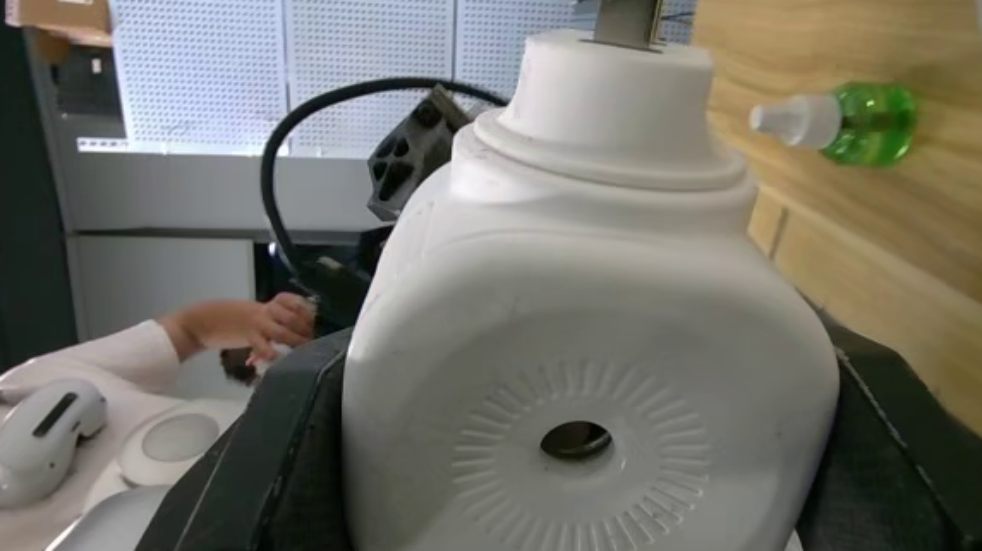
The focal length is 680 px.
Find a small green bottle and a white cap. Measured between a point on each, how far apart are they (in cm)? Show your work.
Small green bottle: at (859, 124), depth ≈ 34.6 cm
White cap: at (809, 119), depth ≈ 34.6 cm
Gap in the image plane ≈ 2.6 cm
Depth gap = 34.6 − 34.6 = 0.0 cm
Total distance = √(gap in the image plane² + depth gap²) = √(2.6² + 0.0²) = 2.6 cm
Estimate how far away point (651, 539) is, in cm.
8.3
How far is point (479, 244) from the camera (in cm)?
6.8
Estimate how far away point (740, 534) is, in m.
0.081
